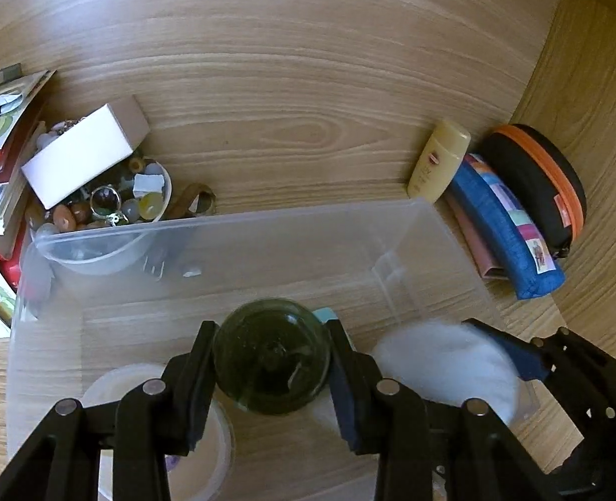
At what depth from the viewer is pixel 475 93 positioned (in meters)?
0.279

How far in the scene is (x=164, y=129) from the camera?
0.208 m

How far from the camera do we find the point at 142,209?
0.562 ft

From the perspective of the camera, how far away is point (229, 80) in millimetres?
199

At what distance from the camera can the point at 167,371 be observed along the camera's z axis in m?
0.083

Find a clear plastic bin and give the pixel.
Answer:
(413, 234)

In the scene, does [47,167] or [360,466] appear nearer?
[47,167]

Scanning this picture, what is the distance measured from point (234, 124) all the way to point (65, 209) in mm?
146

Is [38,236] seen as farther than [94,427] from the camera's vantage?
Yes

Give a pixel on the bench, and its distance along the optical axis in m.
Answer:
(274, 104), 0.228 m

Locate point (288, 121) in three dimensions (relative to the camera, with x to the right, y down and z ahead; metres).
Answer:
(-0.015, -0.110, 0.244)

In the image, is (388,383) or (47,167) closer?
(388,383)

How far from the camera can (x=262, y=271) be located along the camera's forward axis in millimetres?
208

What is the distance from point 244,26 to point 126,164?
128 millimetres

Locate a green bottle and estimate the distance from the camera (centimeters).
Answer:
[272,364], 8.8 centimeters

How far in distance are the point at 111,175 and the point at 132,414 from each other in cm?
16.2

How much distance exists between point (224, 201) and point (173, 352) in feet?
0.480

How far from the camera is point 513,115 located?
0.317 meters

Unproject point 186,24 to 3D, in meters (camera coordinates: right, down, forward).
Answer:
(-0.076, -0.153, 0.153)

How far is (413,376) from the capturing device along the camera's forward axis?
12.2 cm
